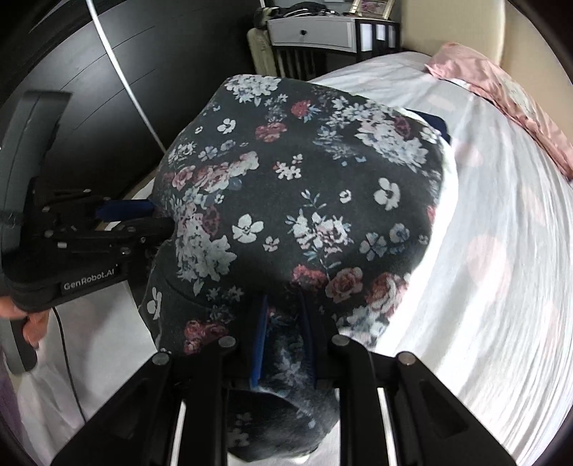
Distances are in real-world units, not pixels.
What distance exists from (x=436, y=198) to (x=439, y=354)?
0.111m

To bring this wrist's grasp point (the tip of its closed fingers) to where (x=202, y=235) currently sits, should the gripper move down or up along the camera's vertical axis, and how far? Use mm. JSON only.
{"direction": "up", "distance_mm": 40}

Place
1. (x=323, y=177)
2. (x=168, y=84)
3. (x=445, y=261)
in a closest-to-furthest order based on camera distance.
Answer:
(x=323, y=177)
(x=445, y=261)
(x=168, y=84)

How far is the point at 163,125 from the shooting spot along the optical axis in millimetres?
924

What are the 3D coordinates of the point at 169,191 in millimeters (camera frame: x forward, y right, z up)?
(156, -91, 41)

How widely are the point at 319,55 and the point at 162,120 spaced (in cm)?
86.8

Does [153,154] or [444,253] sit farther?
[153,154]

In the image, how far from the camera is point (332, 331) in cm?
8.5

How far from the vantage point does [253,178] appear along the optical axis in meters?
0.130

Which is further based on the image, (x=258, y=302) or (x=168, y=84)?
(x=168, y=84)

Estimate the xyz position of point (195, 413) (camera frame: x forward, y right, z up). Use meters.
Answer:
(0.041, -0.023, -0.045)

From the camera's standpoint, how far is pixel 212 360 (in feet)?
0.208

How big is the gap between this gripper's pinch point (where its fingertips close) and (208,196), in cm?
8.1

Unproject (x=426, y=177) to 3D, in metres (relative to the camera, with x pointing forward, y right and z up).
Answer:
(0.122, 0.097, 0.044)

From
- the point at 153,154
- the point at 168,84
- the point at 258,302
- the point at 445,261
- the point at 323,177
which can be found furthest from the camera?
the point at 153,154

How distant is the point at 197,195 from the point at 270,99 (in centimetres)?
11.2

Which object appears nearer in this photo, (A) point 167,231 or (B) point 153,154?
(A) point 167,231

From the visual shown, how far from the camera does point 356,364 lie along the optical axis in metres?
0.061

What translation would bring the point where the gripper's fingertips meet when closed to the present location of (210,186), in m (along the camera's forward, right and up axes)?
(0.004, -0.049, 0.073)

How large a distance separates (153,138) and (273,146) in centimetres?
115.4

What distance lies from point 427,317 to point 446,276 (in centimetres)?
3.9

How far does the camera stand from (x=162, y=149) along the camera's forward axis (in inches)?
39.82

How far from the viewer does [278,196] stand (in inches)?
4.86

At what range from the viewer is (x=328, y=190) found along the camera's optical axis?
0.123 metres

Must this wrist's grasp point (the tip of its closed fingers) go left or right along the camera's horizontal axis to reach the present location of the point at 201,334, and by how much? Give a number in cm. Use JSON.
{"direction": "left", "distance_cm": 4.2}

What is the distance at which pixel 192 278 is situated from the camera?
114mm

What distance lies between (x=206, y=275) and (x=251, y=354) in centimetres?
5.7
